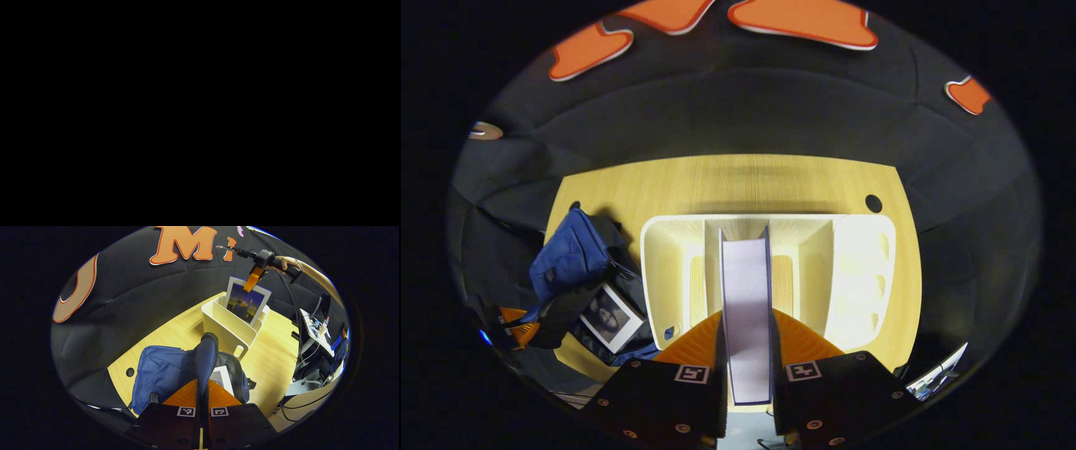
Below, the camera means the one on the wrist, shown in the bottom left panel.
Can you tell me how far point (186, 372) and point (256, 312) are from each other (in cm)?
37.2

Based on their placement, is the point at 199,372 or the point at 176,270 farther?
the point at 176,270

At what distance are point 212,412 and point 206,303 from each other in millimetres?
416

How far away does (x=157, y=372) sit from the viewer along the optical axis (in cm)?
31.6

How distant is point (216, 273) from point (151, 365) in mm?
759

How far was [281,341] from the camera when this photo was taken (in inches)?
19.44

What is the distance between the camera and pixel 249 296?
1.027 ft

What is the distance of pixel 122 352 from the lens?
0.461 m

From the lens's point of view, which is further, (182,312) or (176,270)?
(182,312)

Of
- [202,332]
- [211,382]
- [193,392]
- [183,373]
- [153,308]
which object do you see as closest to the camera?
[193,392]

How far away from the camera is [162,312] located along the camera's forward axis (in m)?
0.512

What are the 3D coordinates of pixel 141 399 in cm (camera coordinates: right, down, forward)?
(-18.8, 22.5, 23.1)

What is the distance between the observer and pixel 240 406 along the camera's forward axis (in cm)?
6.1

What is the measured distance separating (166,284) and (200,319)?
334mm

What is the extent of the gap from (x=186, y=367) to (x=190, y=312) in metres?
0.472

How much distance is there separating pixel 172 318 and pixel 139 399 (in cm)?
55.2

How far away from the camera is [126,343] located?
1.488 feet

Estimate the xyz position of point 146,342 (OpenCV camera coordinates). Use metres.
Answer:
(-0.310, 0.019, 0.536)

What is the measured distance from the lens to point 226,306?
42.7 centimetres

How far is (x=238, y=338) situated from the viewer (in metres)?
0.338

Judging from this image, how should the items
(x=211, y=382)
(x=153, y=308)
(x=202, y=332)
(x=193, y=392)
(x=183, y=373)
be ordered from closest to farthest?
(x=193, y=392), (x=211, y=382), (x=183, y=373), (x=153, y=308), (x=202, y=332)

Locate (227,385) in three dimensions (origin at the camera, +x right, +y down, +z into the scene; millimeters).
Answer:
(105, 192, 313)

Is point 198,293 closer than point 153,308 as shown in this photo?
No
